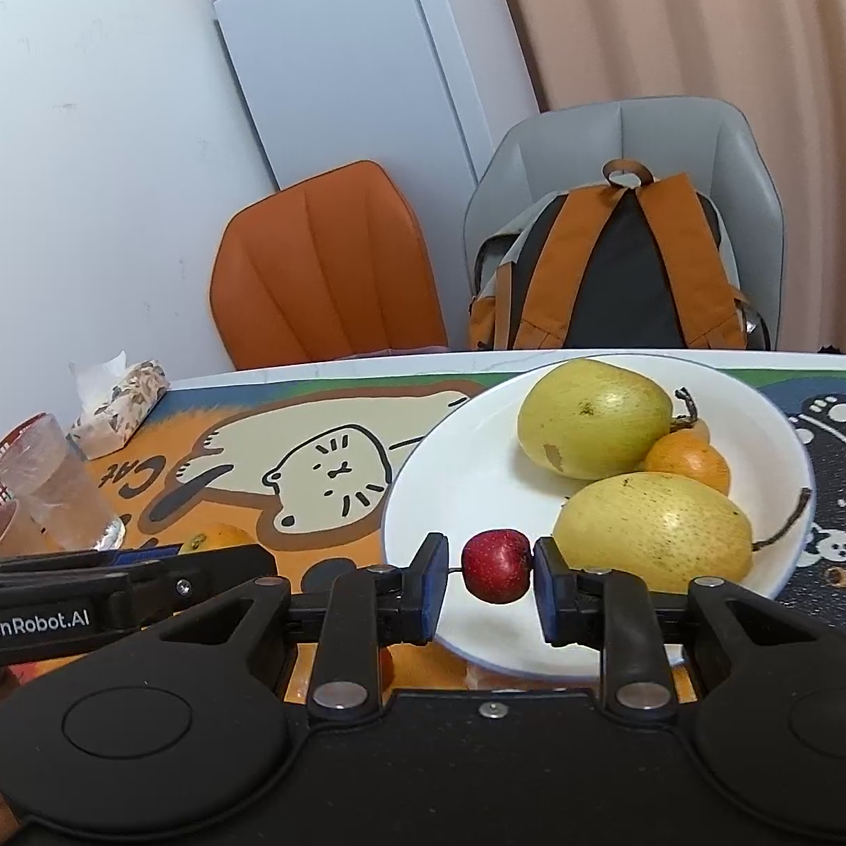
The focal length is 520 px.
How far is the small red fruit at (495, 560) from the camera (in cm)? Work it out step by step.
Physical size ≈ 1.9 cm
Opposite edges: (493, 530), (500, 604)
Size in the image = sqrt((500 - 493)^2 + (604 - 530)^2) = 74 px
Depth = focal length * physical size / size in the image = 520 * 1.9 / 74 = 13.4 cm
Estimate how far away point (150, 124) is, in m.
0.748
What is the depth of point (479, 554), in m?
0.127
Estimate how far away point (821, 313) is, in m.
1.278
